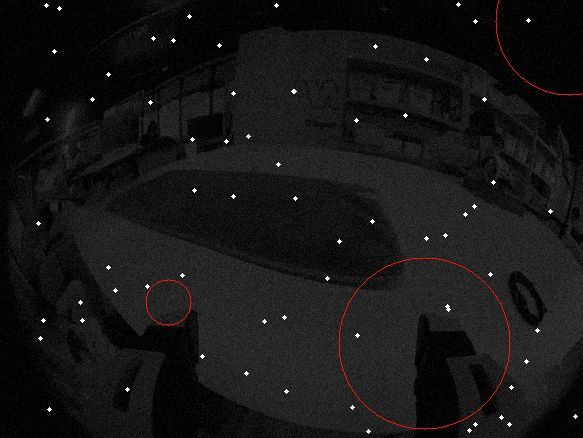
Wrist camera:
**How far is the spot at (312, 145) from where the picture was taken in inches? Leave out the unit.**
105.4

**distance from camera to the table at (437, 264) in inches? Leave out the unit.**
8.6

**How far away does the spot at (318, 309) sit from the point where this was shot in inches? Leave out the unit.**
6.5

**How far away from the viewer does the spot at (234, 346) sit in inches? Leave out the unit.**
5.0

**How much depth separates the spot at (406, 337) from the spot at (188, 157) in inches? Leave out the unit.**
27.9

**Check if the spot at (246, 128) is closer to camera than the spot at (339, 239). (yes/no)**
no

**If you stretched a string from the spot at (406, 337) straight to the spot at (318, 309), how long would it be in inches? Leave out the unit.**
3.5

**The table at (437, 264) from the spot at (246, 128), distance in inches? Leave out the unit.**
122.9

